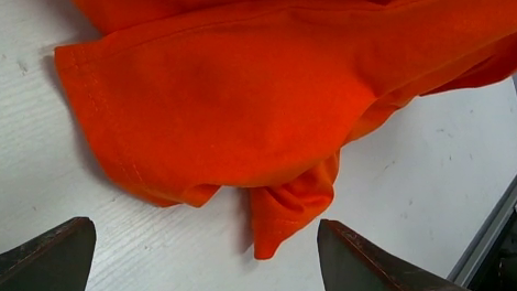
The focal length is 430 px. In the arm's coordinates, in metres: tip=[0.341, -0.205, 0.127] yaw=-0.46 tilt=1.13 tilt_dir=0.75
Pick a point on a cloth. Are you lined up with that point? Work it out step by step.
Cloth: at (270, 35)
Where the gripper would land, going straight down: (90, 230)
Gap right in the picture ≈ 0.074 m
Gap up in the picture ≈ 0.108 m
Picture right, in the arm's axes = (cos(yaw), sin(yaw)) = (cos(-0.46), sin(-0.46)) = (0.896, -0.444)
Picture up, in the arm's axes = (-sin(yaw), cos(yaw)) = (0.444, 0.896)
Move = gap right × picture right + gap up × picture up = 0.074 × (0.896, -0.444) + 0.108 × (0.444, 0.896) = (0.114, 0.064) m
Goal = tip + move = (0.341, -0.205) + (0.114, 0.064) = (0.455, -0.141) m
Length of the move = √(0.114² + 0.064²) = 0.131 m
Lined up (within 0.02 m)? 0.131 ≥ 0.02, so no
